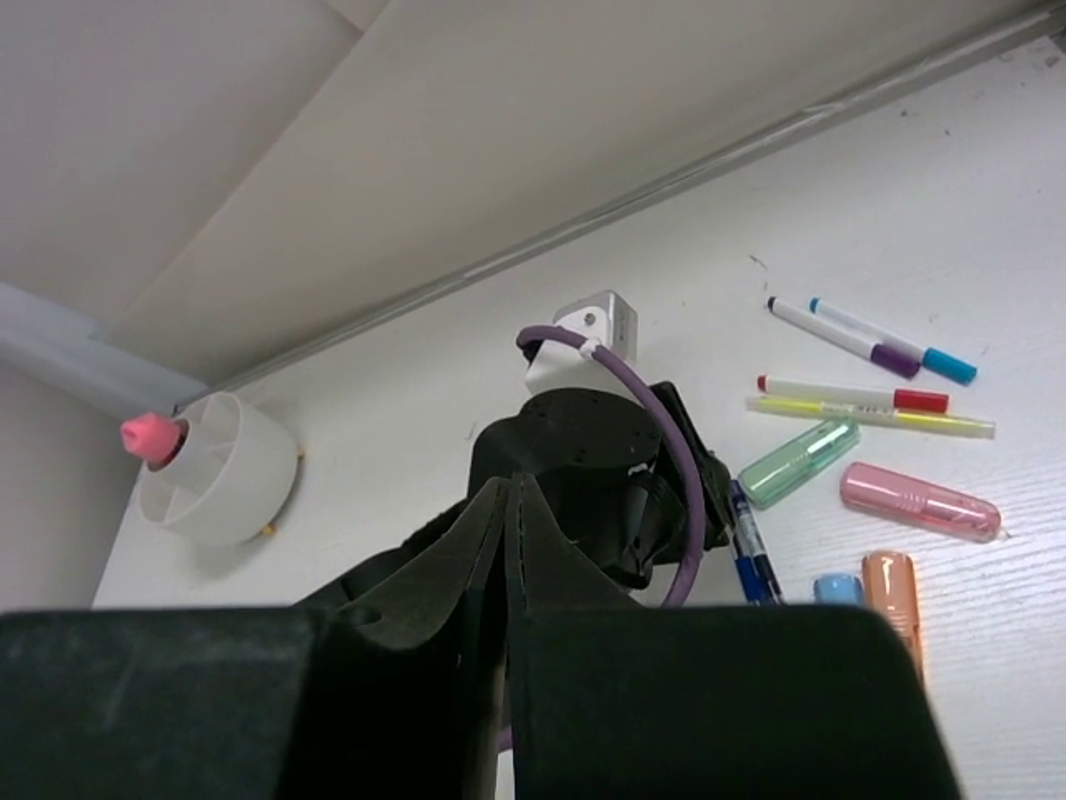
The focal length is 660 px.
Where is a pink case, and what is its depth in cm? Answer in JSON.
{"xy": [875, 490], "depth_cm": 40.3}
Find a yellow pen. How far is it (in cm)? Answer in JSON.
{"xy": [790, 407], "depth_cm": 46.7}
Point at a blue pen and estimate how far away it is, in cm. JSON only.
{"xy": [745, 520], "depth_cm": 43.9}
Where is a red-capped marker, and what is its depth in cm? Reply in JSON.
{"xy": [830, 392], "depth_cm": 45.6}
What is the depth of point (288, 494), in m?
0.704
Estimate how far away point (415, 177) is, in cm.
66.1
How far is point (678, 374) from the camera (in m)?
0.534
